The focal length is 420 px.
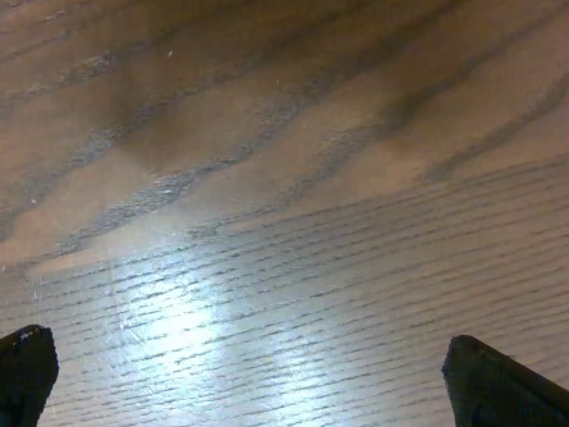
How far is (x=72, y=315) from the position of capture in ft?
0.50

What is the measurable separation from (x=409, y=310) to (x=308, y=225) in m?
0.05

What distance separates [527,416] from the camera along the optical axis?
0.240 feet

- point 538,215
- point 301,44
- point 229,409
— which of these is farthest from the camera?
point 229,409

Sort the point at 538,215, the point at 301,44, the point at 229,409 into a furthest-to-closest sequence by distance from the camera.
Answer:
1. the point at 229,409
2. the point at 538,215
3. the point at 301,44

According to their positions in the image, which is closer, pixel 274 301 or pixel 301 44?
pixel 301 44

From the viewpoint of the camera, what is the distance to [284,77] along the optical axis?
0.425ft

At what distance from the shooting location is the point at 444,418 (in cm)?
17.2

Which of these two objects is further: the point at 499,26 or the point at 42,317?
the point at 42,317

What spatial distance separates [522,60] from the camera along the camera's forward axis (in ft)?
0.43

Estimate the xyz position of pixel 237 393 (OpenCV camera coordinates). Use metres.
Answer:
(-0.019, 0.072, 0.165)

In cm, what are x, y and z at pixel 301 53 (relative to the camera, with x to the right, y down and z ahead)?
(0.5, -4.9, 12.8)

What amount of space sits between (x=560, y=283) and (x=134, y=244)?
0.498ft

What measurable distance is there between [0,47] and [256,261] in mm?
109

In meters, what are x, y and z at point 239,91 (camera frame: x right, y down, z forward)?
(-0.014, -0.039, 0.130)

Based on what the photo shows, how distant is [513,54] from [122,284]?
150mm

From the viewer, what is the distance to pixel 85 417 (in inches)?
6.56

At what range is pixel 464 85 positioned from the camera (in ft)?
0.43

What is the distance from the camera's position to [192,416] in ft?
0.55

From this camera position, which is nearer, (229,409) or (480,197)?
(480,197)

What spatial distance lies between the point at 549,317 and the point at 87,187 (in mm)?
172

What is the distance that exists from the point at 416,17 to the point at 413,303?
96 mm

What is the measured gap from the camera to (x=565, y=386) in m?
0.17
